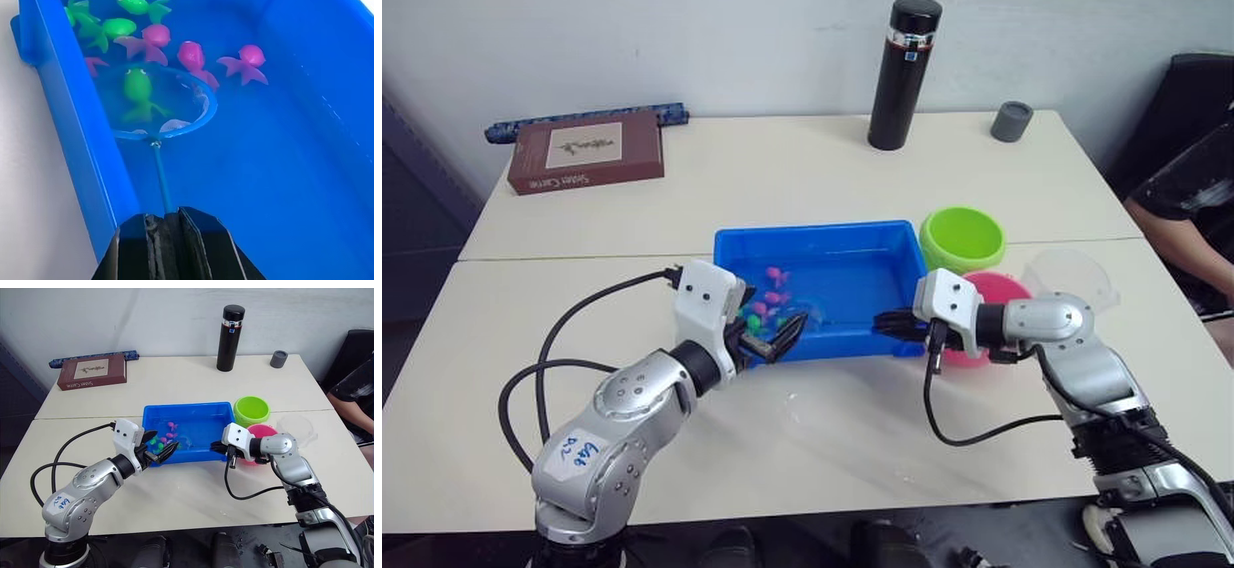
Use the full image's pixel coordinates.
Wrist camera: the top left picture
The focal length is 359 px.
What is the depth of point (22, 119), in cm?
19.8
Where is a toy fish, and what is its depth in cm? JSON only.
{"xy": [155, 33], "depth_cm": 22.2}
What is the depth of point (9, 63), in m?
0.21
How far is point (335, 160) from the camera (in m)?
0.23
